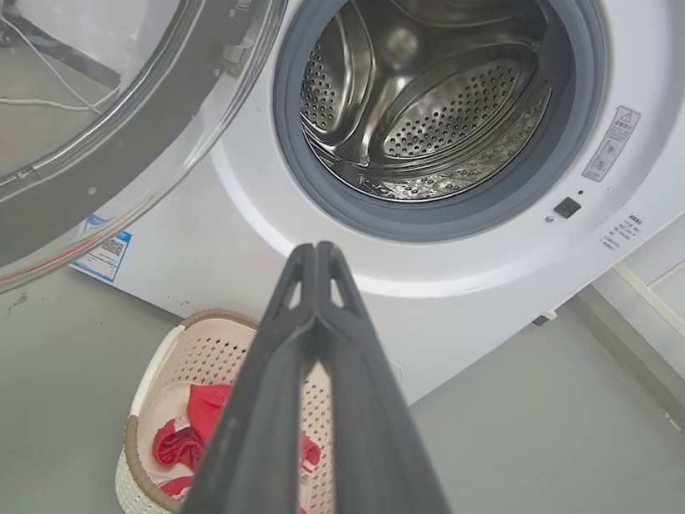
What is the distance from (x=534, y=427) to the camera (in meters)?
1.026

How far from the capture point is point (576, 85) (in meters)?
0.407

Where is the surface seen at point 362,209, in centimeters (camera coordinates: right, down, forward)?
(2.4, -6.1, 52.4)

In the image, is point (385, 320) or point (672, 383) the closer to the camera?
point (385, 320)

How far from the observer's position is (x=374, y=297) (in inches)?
22.81

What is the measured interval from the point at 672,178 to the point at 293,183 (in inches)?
16.67

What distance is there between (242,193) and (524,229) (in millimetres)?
357

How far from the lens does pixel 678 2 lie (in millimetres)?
348

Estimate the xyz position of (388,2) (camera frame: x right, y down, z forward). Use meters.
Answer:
(0.080, -0.448, 0.693)

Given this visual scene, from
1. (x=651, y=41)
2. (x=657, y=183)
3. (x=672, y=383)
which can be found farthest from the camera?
(x=672, y=383)

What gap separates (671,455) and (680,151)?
1.340 metres

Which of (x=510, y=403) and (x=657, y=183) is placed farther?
(x=510, y=403)

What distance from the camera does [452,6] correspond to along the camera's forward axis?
2.236 ft

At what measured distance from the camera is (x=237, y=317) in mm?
542

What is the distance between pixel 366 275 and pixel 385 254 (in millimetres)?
42

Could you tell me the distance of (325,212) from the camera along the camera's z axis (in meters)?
0.521

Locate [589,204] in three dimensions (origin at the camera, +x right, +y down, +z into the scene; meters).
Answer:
(0.293, -0.062, 0.493)

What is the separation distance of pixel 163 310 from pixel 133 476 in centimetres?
33.9

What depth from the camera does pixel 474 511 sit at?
2.488 ft

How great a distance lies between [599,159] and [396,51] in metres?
0.441

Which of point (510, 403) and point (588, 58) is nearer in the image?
point (588, 58)

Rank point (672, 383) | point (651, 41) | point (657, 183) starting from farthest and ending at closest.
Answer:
point (672, 383) > point (657, 183) > point (651, 41)

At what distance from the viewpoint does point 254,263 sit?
1.821 ft
